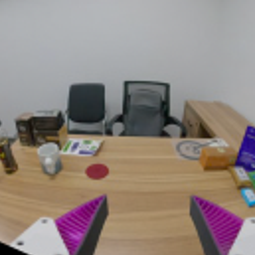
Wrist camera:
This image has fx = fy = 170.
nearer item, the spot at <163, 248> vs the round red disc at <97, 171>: the spot at <163, 248>
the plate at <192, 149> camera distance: 31.4in
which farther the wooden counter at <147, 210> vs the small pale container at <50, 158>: the small pale container
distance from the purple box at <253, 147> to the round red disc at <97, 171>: 26.3in
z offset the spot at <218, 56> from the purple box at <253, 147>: 42.8in
